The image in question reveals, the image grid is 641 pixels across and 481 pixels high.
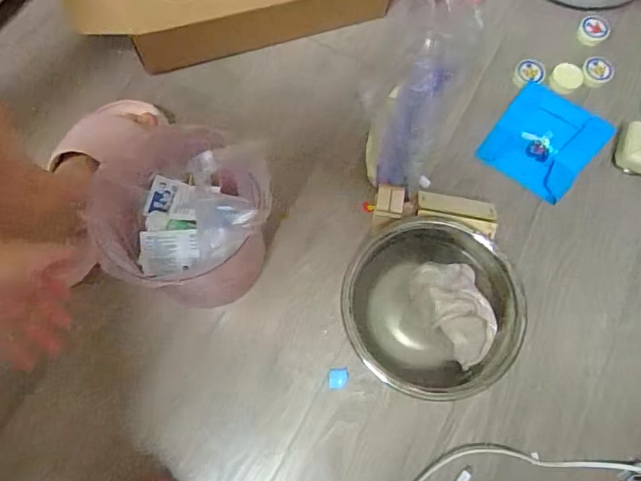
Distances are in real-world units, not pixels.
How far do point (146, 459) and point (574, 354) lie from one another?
1.717ft

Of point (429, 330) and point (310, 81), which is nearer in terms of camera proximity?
point (429, 330)

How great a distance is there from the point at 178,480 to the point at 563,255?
1.777ft

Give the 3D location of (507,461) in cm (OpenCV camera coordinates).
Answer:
(21.1, 25.0, 56.8)

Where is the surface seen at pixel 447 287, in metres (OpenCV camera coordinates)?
(0.147, 0.054, 0.581)

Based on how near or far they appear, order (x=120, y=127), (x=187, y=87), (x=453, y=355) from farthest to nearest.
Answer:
(x=187, y=87) > (x=120, y=127) > (x=453, y=355)

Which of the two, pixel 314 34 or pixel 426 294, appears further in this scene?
pixel 314 34

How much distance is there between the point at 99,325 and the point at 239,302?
0.167 meters

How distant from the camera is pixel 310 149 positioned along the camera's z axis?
2.243 ft

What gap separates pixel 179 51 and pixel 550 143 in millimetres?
521

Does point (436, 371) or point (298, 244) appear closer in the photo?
point (436, 371)

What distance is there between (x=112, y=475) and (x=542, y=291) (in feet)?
1.814

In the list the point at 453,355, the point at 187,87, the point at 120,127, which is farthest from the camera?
the point at 187,87

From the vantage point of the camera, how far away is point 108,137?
1.987ft

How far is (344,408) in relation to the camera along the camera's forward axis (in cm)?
58.4

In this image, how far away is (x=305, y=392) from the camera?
0.591 meters

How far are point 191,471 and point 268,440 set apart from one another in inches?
3.55

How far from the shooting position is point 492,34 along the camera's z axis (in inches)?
29.55

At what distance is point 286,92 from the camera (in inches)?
27.77

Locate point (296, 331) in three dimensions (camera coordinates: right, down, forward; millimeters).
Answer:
(-29, 110, 607)

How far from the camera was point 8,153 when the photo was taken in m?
0.541

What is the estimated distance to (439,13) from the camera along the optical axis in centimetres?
63.2

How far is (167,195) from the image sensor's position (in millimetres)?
580
